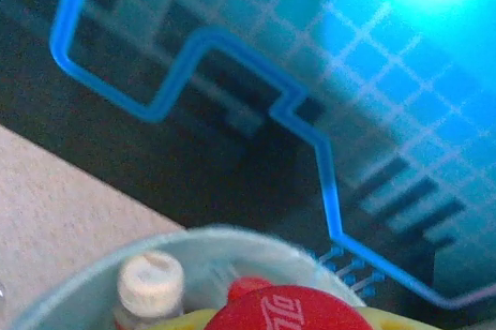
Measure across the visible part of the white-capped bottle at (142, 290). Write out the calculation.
Real span: about 3.3 cm
Opposite edges: (119, 299), (183, 277)
Apparent span = sqrt((183 - 119)^2 + (299 - 277)^2) = 68 px
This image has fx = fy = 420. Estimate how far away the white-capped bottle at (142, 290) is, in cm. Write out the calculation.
Distance from the camera = focal length * real span / apparent span = 420 * 3.3 / 68 = 20.4 cm
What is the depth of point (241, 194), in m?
0.52
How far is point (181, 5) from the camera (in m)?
0.37
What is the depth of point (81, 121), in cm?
49.0
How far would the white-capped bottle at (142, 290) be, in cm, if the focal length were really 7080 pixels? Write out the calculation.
Distance from the camera = focal length * real span / apparent span = 7080 * 3.3 / 68 = 343.6 cm
